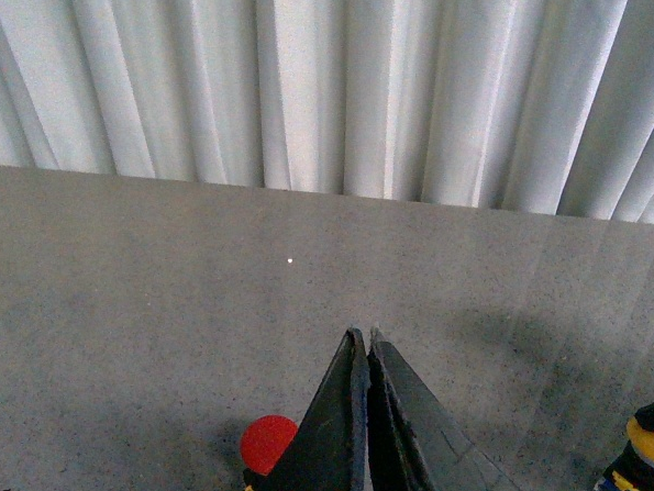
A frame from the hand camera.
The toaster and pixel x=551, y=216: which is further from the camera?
not visible
